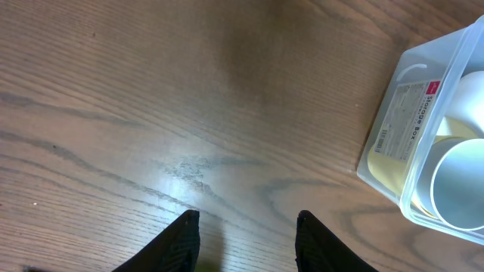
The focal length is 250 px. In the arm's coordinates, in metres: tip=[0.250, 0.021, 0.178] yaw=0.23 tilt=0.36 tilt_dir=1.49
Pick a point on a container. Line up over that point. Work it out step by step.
Container: at (434, 63)
Spot straight below the gripper: (223, 147)
Gap right in the image ~ 0.180 m
Gap up in the image ~ 0.086 m
Image right, in the arm's axes = (cos(yaw), sin(yaw)) = (cos(0.23), sin(0.23)) = (0.974, 0.228)
Image up, in the arm's axes = (-sin(yaw), cos(yaw)) = (-0.228, 0.974)
Move = gap right * image right + gap up * image up = 0.180 * (0.974, 0.228) + 0.086 * (-0.228, 0.974) = (0.156, 0.125) m
Goal = tip + move = (0.250, 0.021) + (0.156, 0.125) = (0.406, 0.146) m
Length of the move = sqrt(0.156**2 + 0.125**2) = 0.200 m
Already lined up (within 0.02 m)? 0.200 >= 0.02, so no
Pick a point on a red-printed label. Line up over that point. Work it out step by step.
Red-printed label: at (434, 84)
Spot straight below the gripper: (223, 147)
Gap right in the image ~ 0.170 m
Gap up in the image ~ 0.067 m
Image right, in the arm's axes = (cos(yaw), sin(yaw)) = (cos(0.23), sin(0.23)) = (0.974, 0.228)
Image up, in the arm's axes = (-sin(yaw), cos(yaw)) = (-0.228, 0.974)
Move = gap right * image right + gap up * image up = 0.170 * (0.974, 0.228) + 0.067 * (-0.228, 0.974) = (0.150, 0.104) m
Goal = tip + move = (0.250, 0.021) + (0.150, 0.104) = (0.400, 0.125) m
Length of the move = sqrt(0.150**2 + 0.104**2) = 0.183 m
Already lined up (within 0.02 m)? 0.183 >= 0.02, so no
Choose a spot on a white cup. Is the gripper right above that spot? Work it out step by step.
White cup: at (451, 180)
Spot straight below the gripper: (223, 147)
Gap right in the image ~ 0.191 m
Gap up in the image ~ -0.014 m
Image right, in the arm's axes = (cos(yaw), sin(yaw)) = (cos(0.23), sin(0.23)) = (0.974, 0.228)
Image up, in the arm's axes = (-sin(yaw), cos(yaw)) = (-0.228, 0.974)
Move = gap right * image right + gap up * image up = 0.191 * (0.974, 0.228) + (-0.014) * (-0.228, 0.974) = (0.189, 0.030) m
Goal = tip + move = (0.250, 0.021) + (0.189, 0.030) = (0.439, 0.051) m
Length of the move = sqrt(0.189**2 + 0.030**2) = 0.191 m
Lined up (within 0.02 m)? 0.191 >= 0.02, so no
